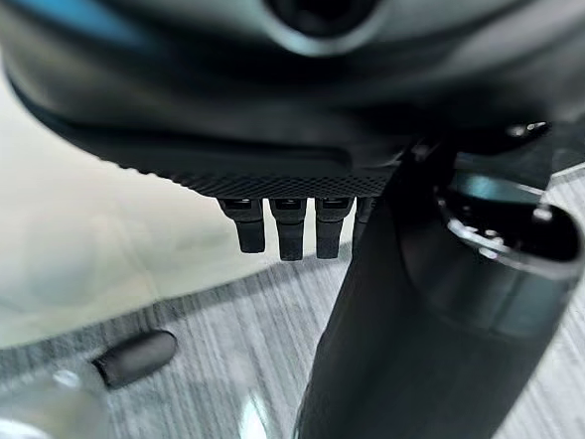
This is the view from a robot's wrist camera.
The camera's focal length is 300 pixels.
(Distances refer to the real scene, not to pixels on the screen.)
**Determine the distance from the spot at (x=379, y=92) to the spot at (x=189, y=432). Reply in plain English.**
Somewhere around 66.9 centimeters.

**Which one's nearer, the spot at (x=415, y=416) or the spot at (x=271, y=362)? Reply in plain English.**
The spot at (x=415, y=416) is in front.

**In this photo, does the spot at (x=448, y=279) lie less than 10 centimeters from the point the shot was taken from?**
yes

